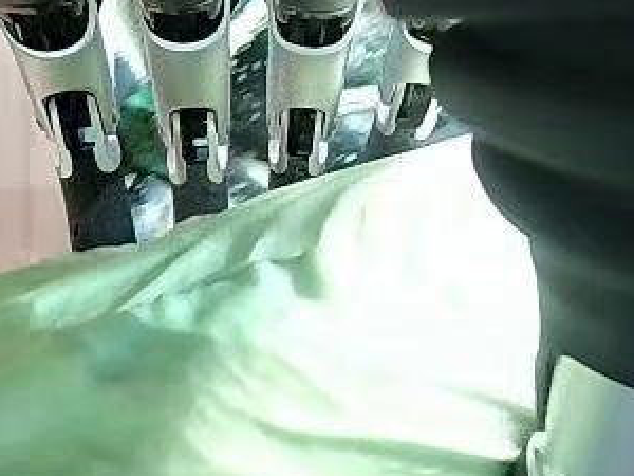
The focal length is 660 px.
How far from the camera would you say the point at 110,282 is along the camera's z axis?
0.130 metres

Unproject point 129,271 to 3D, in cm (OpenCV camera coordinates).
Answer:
(-3.8, 0.7, 13.2)

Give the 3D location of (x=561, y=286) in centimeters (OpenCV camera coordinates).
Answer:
(2.8, 0.6, 8.1)

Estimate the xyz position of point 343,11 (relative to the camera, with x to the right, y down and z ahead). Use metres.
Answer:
(0.004, -0.042, 0.132)

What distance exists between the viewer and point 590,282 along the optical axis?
0.249 feet

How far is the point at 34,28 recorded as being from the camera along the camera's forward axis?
116 millimetres

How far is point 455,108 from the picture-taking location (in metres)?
0.076

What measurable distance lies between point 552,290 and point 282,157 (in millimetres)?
99

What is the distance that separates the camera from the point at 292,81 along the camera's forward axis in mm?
152

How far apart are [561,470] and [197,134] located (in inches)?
4.39

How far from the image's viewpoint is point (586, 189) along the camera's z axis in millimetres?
70

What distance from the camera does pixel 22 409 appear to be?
115 mm

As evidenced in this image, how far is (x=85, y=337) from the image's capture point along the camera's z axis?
12.4cm

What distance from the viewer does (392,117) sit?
161 mm

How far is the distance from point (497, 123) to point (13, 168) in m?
0.221
